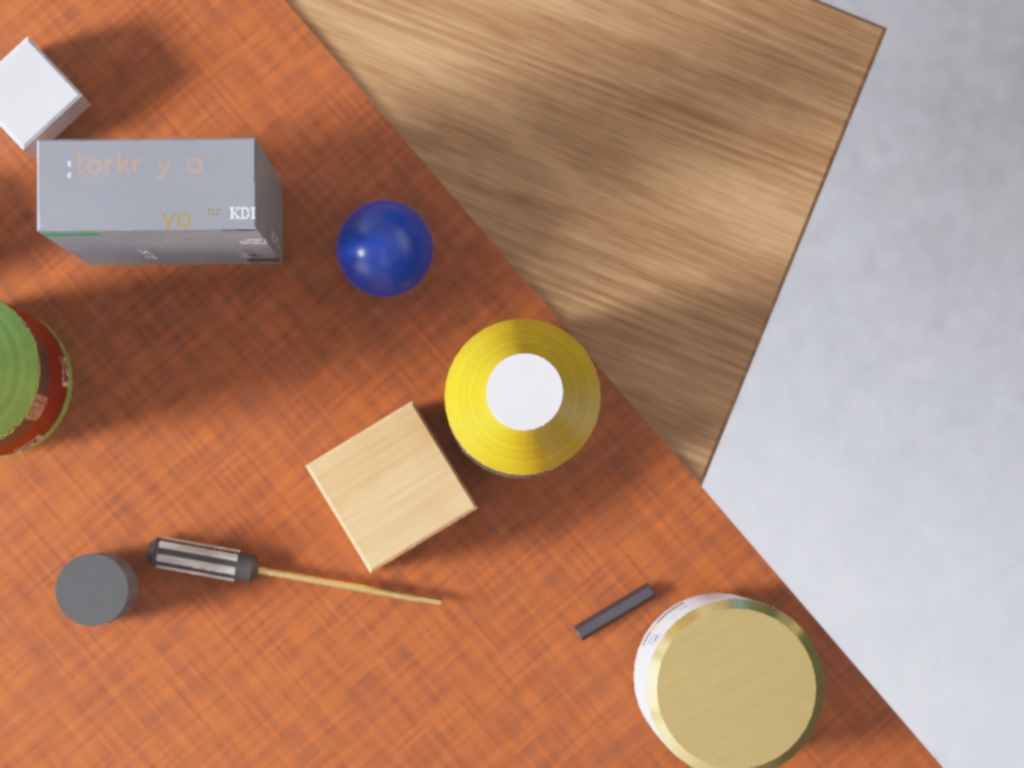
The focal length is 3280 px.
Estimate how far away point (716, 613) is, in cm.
135.7
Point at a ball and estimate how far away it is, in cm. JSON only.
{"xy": [385, 248], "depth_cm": 142.9}
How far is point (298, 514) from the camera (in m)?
1.467
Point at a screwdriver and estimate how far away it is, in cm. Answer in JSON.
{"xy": [246, 567], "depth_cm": 145.2}
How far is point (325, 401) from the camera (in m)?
1.469
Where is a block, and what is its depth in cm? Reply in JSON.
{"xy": [35, 97], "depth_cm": 143.8}
